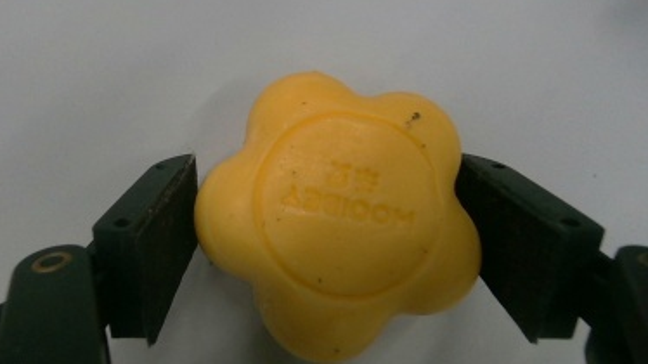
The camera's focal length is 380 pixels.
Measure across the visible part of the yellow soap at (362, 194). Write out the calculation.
Real size ≈ 5.2 cm
Opposite edges: (221, 267), (459, 144)
Size in the image = √((459 - 221)² + (267 - 144)²) = 268 px
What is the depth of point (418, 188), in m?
0.07
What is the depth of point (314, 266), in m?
0.06
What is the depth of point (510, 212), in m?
0.07
